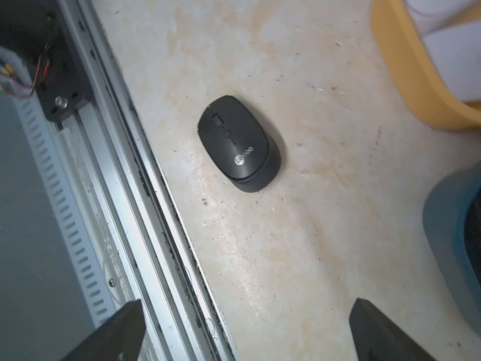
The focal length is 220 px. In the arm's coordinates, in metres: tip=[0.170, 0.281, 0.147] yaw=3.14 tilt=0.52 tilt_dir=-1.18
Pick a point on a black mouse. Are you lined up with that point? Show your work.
Black mouse: at (238, 144)
Going straight down, the gripper lands at: (278, 233)
Gap right in the image ≈ -0.034 m
Gap up in the image ≈ 0.082 m
Image right, in the arm's axes = (cos(yaw), sin(yaw)) = (cos(3.14), sin(3.14)) = (-1.000, 0.002)
Image up, in the arm's axes = (-sin(yaw), cos(yaw)) = (-0.002, -1.000)
Move = gap right × image right + gap up × image up = -0.034 × (-1.000, 0.002) + 0.082 × (-0.002, -1.000) = (0.034, -0.082) m
Goal = tip + move = (0.170, 0.281) + (0.034, -0.082) = (0.204, 0.199) m
Length of the move = √(0.034² + (-0.082)²) = 0.089 m
Lined up (within 0.02 m)? 0.089 ≥ 0.02, so no
